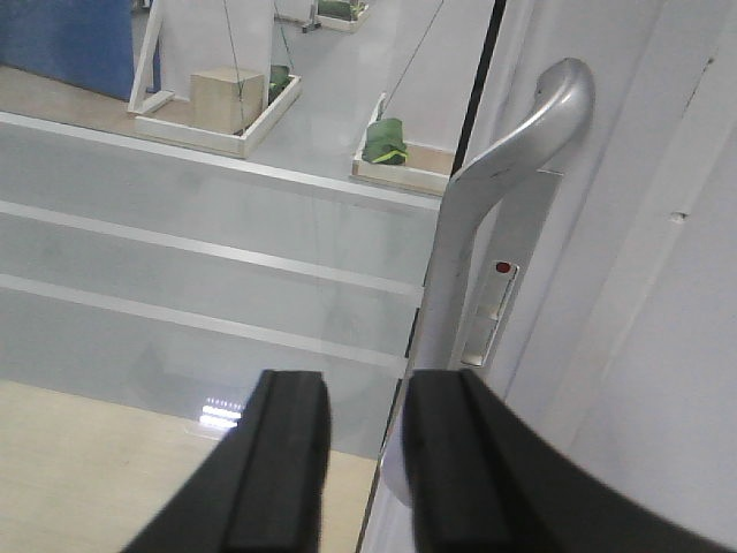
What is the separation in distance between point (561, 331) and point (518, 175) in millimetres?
136

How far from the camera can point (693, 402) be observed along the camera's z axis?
1.134ft

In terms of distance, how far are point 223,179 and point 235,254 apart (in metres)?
0.056

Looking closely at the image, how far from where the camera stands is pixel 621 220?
329 mm

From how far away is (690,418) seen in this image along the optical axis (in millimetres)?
347

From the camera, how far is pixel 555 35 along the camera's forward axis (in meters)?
0.287

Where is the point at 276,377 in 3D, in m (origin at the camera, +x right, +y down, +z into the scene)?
(-0.017, 0.022, 0.104)

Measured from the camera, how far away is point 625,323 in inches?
13.98

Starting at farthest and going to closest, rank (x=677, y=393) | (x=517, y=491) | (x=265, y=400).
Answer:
(x=677, y=393), (x=265, y=400), (x=517, y=491)

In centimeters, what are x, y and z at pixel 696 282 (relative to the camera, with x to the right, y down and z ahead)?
(18.3, 1.6, 32.8)

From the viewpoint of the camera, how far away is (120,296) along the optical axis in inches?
16.38

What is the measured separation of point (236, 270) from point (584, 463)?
27.7 centimetres

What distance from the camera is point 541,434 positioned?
42.5cm

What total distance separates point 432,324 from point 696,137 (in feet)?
0.550

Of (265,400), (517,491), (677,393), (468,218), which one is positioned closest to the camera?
(517,491)

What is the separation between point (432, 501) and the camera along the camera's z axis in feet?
0.251

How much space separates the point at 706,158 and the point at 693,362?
0.119 metres

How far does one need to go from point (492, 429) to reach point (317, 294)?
318mm

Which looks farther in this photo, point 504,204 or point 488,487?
point 504,204

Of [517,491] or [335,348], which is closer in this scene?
[517,491]

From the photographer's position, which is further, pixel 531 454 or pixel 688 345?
pixel 688 345

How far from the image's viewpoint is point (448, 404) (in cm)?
9.8

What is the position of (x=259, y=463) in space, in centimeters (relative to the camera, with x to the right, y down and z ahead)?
(-1.6, 3.0, 8.3)
